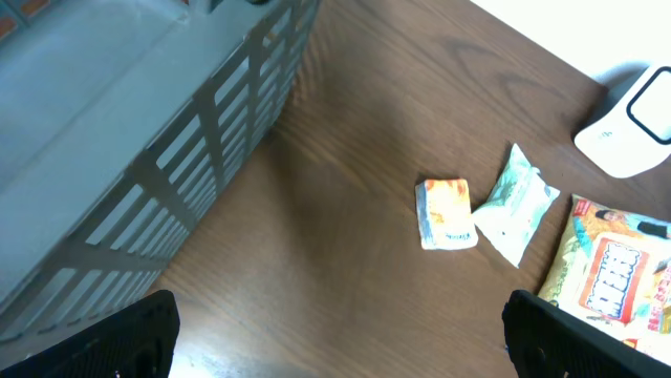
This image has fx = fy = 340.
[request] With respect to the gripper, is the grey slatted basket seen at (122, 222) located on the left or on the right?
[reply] Left.
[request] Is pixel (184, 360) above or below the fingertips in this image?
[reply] Below.
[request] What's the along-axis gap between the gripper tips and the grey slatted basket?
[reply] About 0.050 meters.
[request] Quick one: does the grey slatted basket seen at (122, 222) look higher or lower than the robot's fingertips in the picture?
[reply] Higher.
